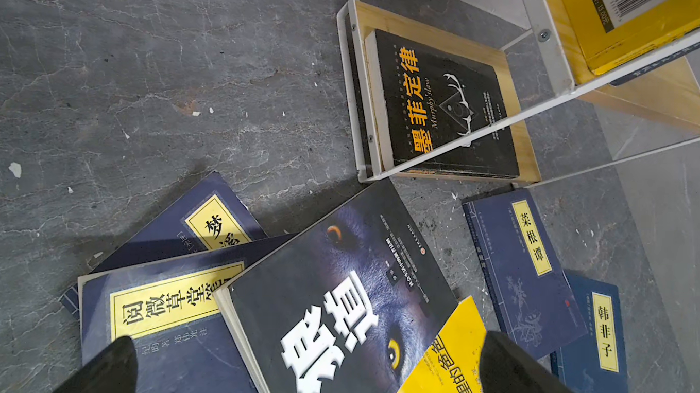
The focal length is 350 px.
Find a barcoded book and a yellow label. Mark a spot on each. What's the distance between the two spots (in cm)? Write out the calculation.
Barcoded book: at (340, 308), depth ≈ 27.9 cm
Yellow label: at (151, 308), depth ≈ 22.5 cm
Offset across the image ≈ 12.9 cm
Depth offset = 27.9 - 22.5 = 5.4 cm
Straight-line distance = √(offset across the image² + depth offset²) = √(12.9² + 5.4²) = 14.0 cm
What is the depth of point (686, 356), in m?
0.639
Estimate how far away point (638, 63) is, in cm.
18.8
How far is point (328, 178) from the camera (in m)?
0.354
